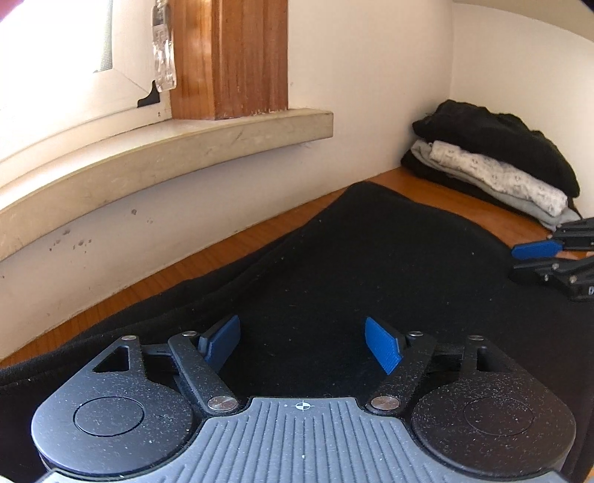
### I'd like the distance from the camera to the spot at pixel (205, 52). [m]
~0.168 m

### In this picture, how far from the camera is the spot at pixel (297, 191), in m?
~0.310 m

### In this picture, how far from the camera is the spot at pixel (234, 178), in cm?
~24.0 cm

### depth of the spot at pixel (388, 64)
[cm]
~33.2 cm

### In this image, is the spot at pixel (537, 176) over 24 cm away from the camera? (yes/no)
yes

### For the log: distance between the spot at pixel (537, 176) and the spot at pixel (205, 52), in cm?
~48.1 cm

